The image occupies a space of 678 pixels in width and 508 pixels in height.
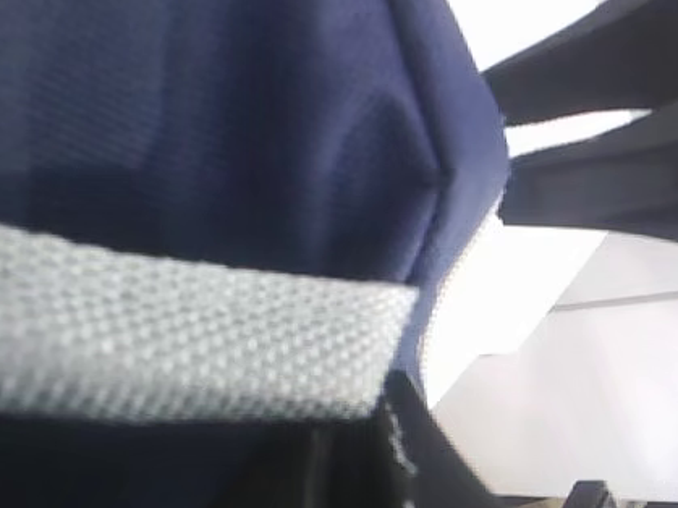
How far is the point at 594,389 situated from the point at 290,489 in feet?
3.687

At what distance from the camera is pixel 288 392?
0.094 metres

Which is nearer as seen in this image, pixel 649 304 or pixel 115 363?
pixel 115 363

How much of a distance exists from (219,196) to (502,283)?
492mm

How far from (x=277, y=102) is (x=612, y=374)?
108.8cm

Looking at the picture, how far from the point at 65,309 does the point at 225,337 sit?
1.8 centimetres

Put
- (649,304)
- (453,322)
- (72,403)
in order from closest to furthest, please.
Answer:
(72,403), (453,322), (649,304)

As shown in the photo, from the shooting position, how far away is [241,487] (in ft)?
0.279

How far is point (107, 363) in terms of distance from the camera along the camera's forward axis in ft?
0.280

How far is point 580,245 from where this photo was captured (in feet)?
2.364

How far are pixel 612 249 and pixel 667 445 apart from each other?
0.979 feet

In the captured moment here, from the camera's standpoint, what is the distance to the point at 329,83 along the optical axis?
4.29 inches

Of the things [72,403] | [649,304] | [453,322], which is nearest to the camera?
[72,403]

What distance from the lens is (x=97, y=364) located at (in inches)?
3.34

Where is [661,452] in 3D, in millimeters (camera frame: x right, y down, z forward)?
(446, 274, 1125)

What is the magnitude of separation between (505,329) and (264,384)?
0.505m

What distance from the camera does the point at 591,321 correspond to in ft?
3.575

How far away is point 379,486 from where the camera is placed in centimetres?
9.0

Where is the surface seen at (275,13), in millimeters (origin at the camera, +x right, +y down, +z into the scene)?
(-9, -34, 111)

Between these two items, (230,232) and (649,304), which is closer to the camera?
(230,232)

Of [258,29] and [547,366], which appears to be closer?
[258,29]

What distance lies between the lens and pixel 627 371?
1.098 metres

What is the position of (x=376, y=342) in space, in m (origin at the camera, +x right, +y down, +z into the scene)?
(0.005, 0.011, 0.100)
